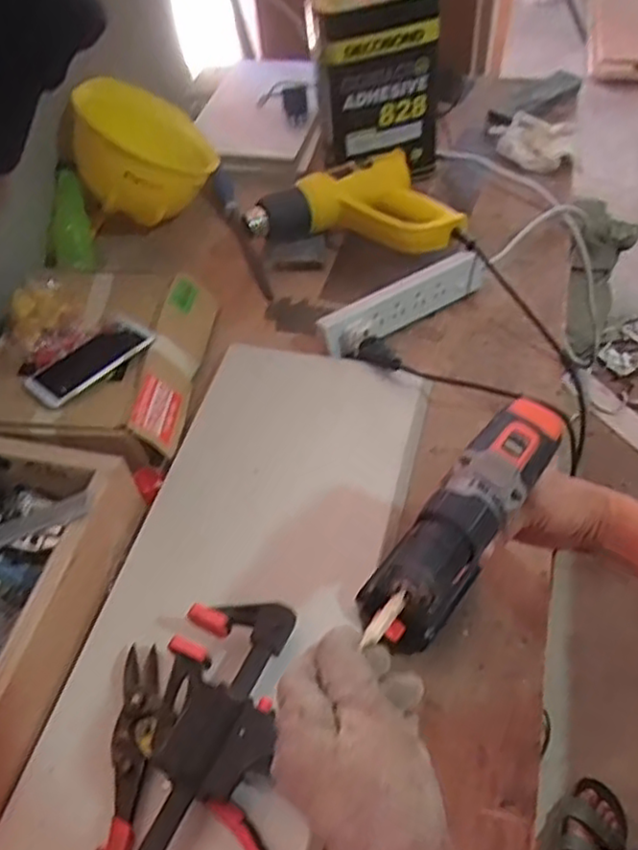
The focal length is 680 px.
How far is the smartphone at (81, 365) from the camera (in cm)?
77.3
